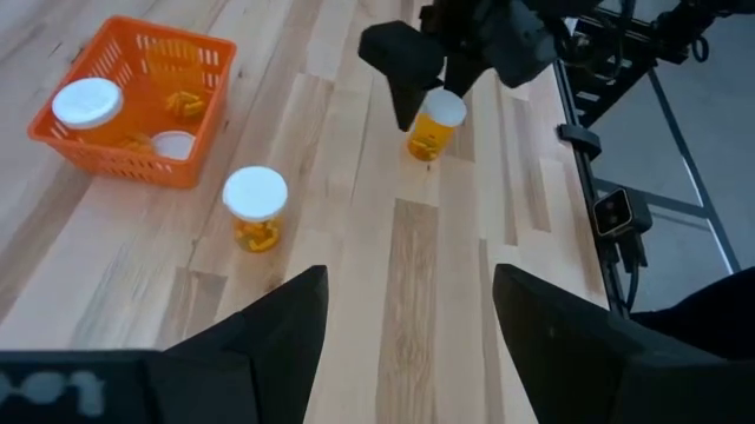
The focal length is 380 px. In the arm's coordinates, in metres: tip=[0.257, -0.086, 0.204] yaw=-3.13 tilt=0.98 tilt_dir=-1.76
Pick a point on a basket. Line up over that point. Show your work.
Basket: at (113, 57)
Spot straight below the gripper: (314, 400)
Offset right in the image ≈ -0.216 m
Offset up in the image ≈ 0.268 m
Image right, in the arm's axes = (cos(yaw), sin(yaw)) = (cos(-3.13), sin(-3.13)) = (-1.000, -0.012)
Image up, in the arm's axes = (-sin(yaw), cos(yaw)) = (0.012, -1.000)
Move = offset right × image right + offset up × image up = -0.216 × (-1.000, -0.012) + 0.268 × (0.012, -1.000) = (0.219, -0.265) m
New position = tip + move = (0.257, -0.086) + (0.219, -0.265) = (0.476, -0.351) m
Length of the move = √(0.219² + (-0.265)²) = 0.344 m
Already lined up (within 0.02 m)? 0.344 ≥ 0.02, so no
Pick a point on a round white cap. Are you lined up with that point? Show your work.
Round white cap: at (444, 105)
Spot straight below the gripper: (314, 400)
Offset right in the image ≈ 0.091 m
Offset up in the image ≈ 0.259 m
Image right, in the arm's axes = (cos(yaw), sin(yaw)) = (cos(-3.13), sin(-3.13)) = (-1.000, -0.012)
Image up, in the arm's axes = (-sin(yaw), cos(yaw)) = (0.012, -1.000)
Move = offset right × image right + offset up × image up = 0.091 × (-1.000, -0.012) + 0.259 × (0.012, -1.000) = (-0.088, -0.260) m
New position = tip + move = (0.257, -0.086) + (-0.088, -0.260) = (0.169, -0.346) m
Length of the move = √((-0.088)² + (-0.260)²) = 0.274 m
Lined up (within 0.02 m)? 0.274 ≥ 0.02, so no
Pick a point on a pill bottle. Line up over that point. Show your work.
Pill bottle: at (255, 192)
Spot straight below the gripper: (314, 400)
Offset right in the image ≈ -0.066 m
Offset up in the image ≈ 0.125 m
Image right, in the arm's axes = (cos(yaw), sin(yaw)) = (cos(-3.13), sin(-3.13)) = (-1.000, -0.012)
Image up, in the arm's axes = (-sin(yaw), cos(yaw)) = (0.012, -1.000)
Move = offset right × image right + offset up × image up = -0.066 × (-1.000, -0.012) + 0.125 × (0.012, -1.000) = (0.068, -0.124) m
New position = tip + move = (0.257, -0.086) + (0.068, -0.124) = (0.325, -0.210) m
Length of the move = √(0.068² + (-0.124)²) = 0.141 m
Already lined up (within 0.02 m)? 0.141 ≥ 0.02, so no
